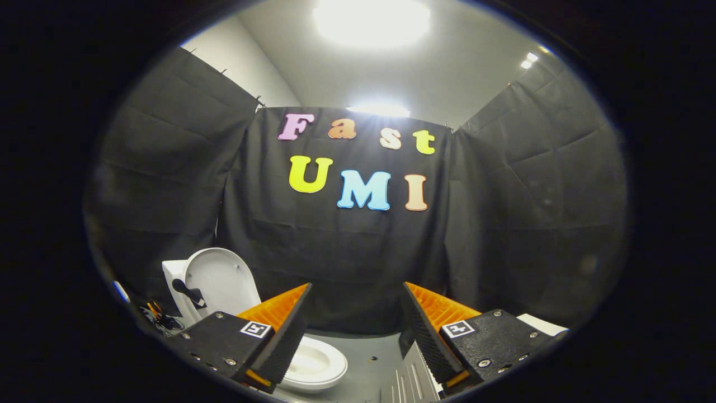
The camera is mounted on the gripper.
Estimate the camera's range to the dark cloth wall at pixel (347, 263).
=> roughly 43.8 in
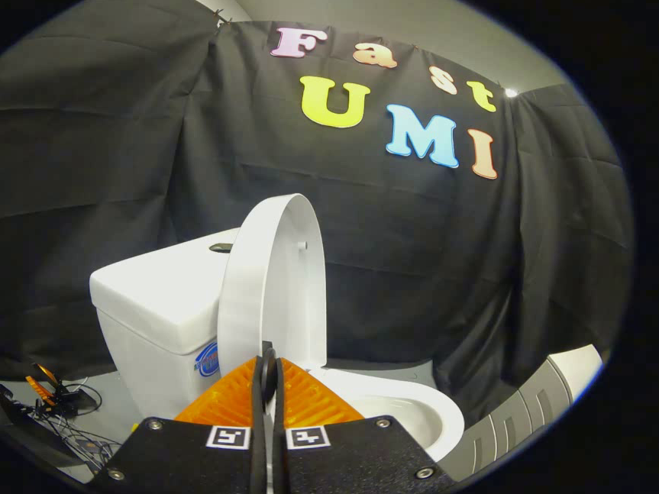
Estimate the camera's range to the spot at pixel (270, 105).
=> roughly 36.0 in
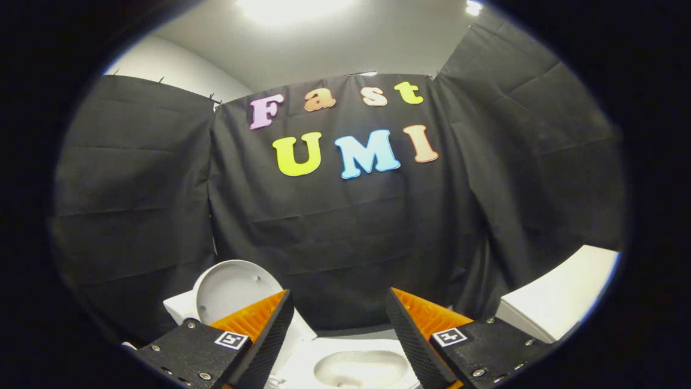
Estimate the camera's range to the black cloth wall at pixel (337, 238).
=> roughly 41.9 in
